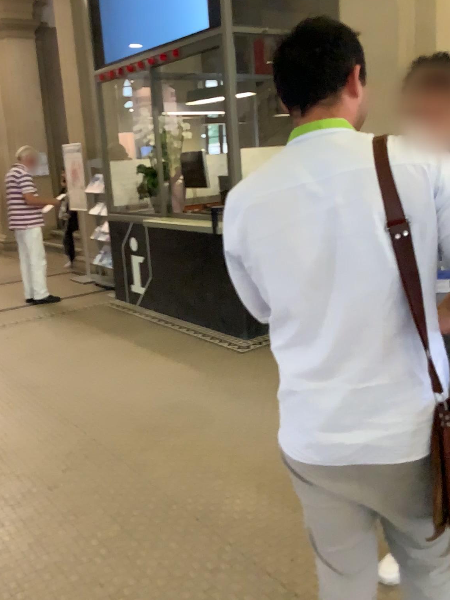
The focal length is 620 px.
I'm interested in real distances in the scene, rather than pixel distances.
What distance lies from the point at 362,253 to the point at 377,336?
0.18 metres

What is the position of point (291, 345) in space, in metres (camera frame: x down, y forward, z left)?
(0.10, 1.37, -0.15)

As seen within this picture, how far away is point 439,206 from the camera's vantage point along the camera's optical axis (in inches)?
46.5

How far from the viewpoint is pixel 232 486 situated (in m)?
2.97

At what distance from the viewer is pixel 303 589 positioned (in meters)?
2.25

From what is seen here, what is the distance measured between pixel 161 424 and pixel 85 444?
0.46 m

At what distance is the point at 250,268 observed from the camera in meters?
1.37

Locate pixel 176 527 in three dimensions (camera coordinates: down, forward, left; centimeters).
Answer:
(96, 267, 20)

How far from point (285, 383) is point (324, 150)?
0.53 metres

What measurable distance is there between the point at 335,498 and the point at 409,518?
0.64ft

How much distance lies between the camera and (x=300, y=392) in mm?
1379

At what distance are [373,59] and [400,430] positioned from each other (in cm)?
379

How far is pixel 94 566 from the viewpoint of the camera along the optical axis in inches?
96.5

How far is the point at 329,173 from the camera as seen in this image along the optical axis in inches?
48.7

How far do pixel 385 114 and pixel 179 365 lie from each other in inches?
95.8

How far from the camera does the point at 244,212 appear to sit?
1339 millimetres

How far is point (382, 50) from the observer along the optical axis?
4442 millimetres

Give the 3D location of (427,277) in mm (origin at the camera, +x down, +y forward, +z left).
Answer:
(-45, 1225, -397)

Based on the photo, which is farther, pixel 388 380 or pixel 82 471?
pixel 82 471
